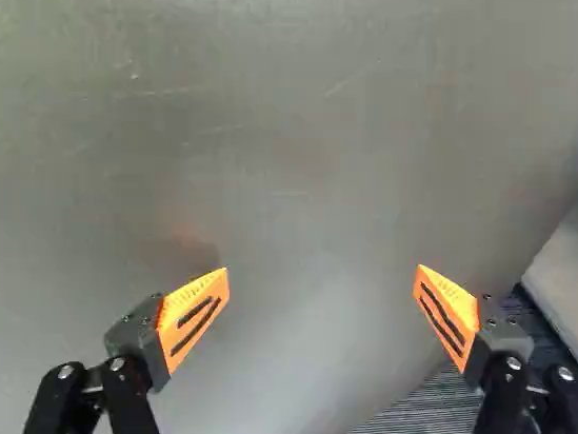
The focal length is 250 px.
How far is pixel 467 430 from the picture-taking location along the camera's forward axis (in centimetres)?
71.2

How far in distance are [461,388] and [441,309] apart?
3.252ft

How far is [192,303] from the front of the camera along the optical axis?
0.149 metres

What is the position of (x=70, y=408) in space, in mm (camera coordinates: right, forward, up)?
(-80, 97, -70)

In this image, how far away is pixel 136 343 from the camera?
118 mm

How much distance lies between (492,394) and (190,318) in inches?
5.78

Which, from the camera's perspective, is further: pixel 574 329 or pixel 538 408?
pixel 574 329

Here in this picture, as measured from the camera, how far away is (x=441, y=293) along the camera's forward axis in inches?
5.33

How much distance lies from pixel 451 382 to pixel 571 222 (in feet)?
2.445

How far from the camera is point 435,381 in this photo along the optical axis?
2.693 feet

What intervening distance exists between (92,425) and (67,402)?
0.075 ft

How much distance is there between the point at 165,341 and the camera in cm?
12.7

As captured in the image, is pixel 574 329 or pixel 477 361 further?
pixel 574 329

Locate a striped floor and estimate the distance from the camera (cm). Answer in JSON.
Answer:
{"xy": [417, 420], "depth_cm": 75.4}

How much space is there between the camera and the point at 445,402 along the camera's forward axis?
77.4 cm

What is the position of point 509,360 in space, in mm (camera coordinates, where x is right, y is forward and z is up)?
(93, 95, -61)

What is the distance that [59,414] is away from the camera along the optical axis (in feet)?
0.303
